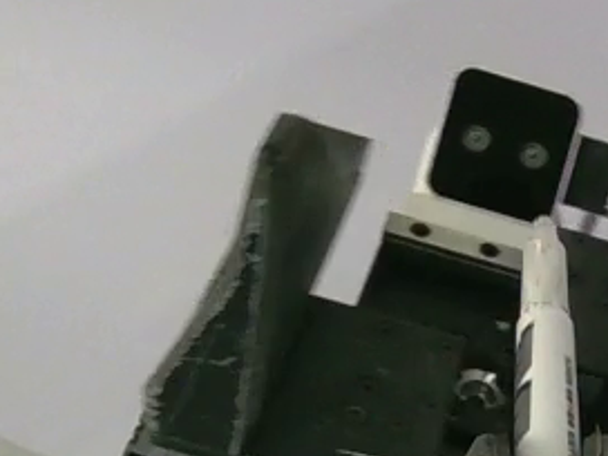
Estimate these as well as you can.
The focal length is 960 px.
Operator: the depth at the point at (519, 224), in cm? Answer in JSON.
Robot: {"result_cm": 28.3}
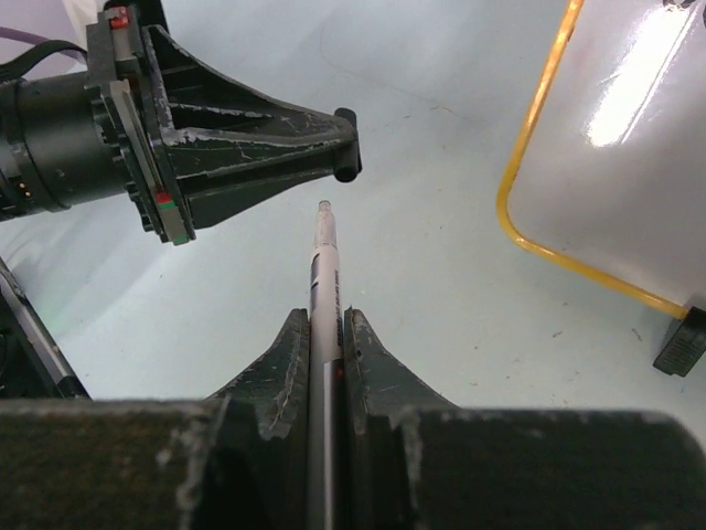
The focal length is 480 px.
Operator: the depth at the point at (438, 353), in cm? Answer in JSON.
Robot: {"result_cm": 26.7}
